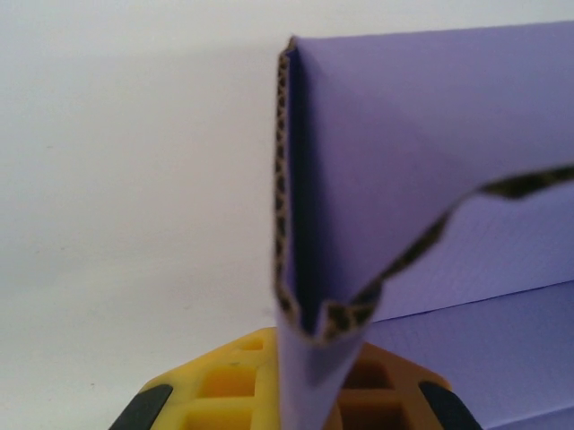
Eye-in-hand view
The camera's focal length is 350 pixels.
1. Please report the distance between the lens and the point at column 120, row 126. Answer in centimeters.
From the look of it, the point at column 120, row 126 is 28.1 cm from the camera.
2. At what distance from the camera does the point at column 190, row 94 appear, in centimeters?
The camera sees the point at column 190, row 94 at a depth of 30.0 cm.
3. Need depth of the point at column 242, row 241 from the camera. Answer in centimeters.
Seen from the camera, the point at column 242, row 241 lies at a depth of 26.4 cm.
4. Along the viewing direction, how far away is the point at column 24, row 42, in centimeters?
From the viewpoint of this photo, the point at column 24, row 42 is 29.2 cm away.
5. For this photo, is the point at column 372, row 377 or the point at column 182, row 177 closer to the camera?
Of the point at column 372, row 377 and the point at column 182, row 177, the shallower in depth is the point at column 372, row 377.
6. Give the depth of the point at column 26, row 179 relative to the camera. Answer in centimeters.
The distance between the lens and the point at column 26, row 179 is 25.6 cm.
